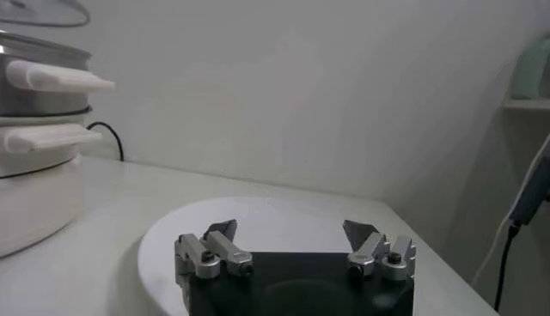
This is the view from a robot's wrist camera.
The direct distance between point 39,103 and the plate at 284,210 works out to 0.353 m.
A string stretched from point 296,175 to point 332,82 would measure 0.232 m.
The range from the camera to the plate at 284,210 is 0.483 m.
Point 296,175 has a depth from the camera of 0.683 m.
As the crow flies, point 169,122 to point 289,94 is 0.280 m.
From the lens, point 39,103 is about 0.275 m away.
The estimated distance from point 265,250 to point 43,50 is 0.330 m.
